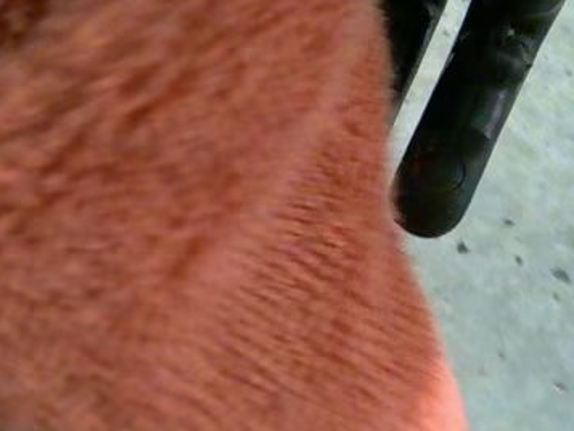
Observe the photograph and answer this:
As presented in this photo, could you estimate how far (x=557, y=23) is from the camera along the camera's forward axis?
0.522 meters

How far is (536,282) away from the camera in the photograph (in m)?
0.486

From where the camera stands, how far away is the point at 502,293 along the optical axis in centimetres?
48.6

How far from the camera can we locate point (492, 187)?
0.500 metres

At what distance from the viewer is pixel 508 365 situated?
47.6 cm

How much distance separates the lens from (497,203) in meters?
0.498

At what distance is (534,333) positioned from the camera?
0.480m

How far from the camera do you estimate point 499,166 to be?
503mm
